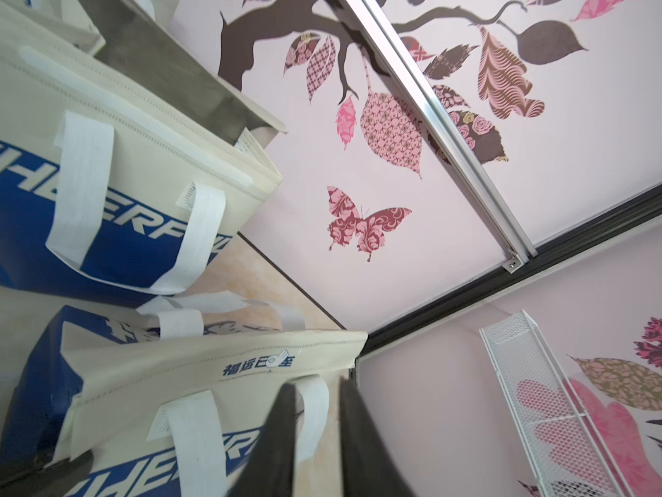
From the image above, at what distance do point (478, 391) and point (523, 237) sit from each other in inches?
11.26

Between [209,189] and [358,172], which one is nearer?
[209,189]

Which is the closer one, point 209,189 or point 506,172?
point 209,189

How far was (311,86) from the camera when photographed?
46.6cm

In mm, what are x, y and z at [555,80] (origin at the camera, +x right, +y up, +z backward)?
(345, 242, -440)

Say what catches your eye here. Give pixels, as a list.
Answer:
- white handle strap [313,413]

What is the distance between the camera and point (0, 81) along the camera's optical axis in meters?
0.154

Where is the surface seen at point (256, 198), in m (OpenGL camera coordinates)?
(-0.073, 0.046, -0.266)

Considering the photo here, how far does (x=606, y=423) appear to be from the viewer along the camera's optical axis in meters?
0.396

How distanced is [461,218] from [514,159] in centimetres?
12.9

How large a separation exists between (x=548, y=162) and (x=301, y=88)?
1.478 ft

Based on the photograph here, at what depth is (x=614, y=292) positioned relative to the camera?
482 millimetres

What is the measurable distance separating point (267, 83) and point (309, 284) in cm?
41.7

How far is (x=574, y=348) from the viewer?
0.472m

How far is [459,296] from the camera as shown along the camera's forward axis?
646mm

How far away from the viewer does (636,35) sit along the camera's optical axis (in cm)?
40.6

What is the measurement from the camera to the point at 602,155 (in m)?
0.495
